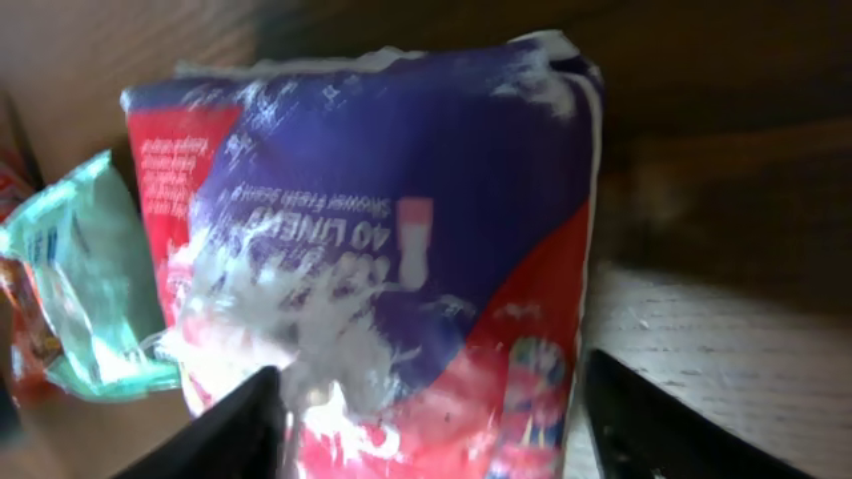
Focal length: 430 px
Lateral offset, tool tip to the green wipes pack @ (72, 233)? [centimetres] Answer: 16.6 centimetres left
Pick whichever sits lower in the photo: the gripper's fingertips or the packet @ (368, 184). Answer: the gripper's fingertips
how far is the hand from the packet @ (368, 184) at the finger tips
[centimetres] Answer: ~4.8 centimetres
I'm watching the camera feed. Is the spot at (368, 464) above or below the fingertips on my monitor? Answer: below
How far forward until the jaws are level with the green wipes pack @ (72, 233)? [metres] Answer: ~0.112 metres
